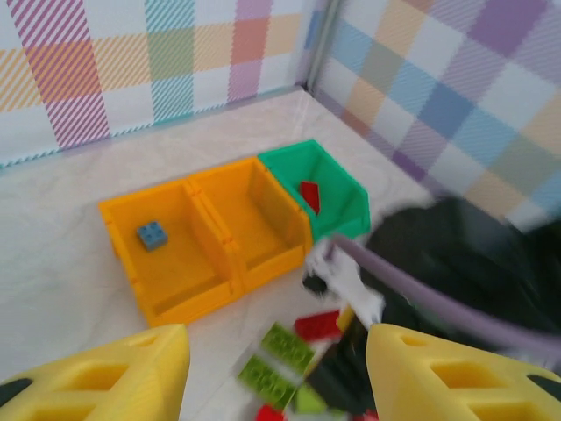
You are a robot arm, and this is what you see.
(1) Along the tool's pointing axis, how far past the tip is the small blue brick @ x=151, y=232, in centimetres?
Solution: 35.4
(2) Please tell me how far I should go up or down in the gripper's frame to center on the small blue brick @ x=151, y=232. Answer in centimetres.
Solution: down: 16.6
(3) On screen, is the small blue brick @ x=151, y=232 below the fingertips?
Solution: no
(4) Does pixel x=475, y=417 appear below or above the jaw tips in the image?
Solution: below
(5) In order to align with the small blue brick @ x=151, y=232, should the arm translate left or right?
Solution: left
